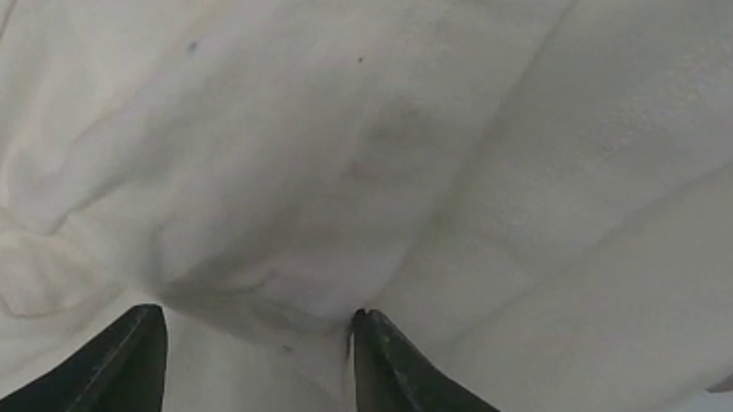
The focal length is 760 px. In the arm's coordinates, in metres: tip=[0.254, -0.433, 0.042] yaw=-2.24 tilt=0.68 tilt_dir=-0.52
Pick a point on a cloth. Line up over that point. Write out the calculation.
Cloth: pixel (494, 37)
Going straight down, the gripper lands at: (264, 309)
Error right in the image ≈ 0.043 m
Error up in the image ≈ 0.055 m
Image right, in the arm's axes = (cos(yaw), sin(yaw)) = (cos(-2.24), sin(-2.24)) = (-0.620, -0.784)
Image up, in the arm's axes = (-sin(yaw), cos(yaw)) = (0.784, -0.620)
Move = error right × image right + error up × image up = 0.043 × (-0.620, -0.784) + 0.055 × (0.784, -0.620) = (0.016, -0.068) m
Goal = tip + move = (0.254, -0.433) + (0.016, -0.068) = (0.270, -0.501) m
Distance to move = √(0.016² + (-0.068)²) = 0.070 m
Lined up before the move (within 0.02 m)? 0.070 ≥ 0.02, so no
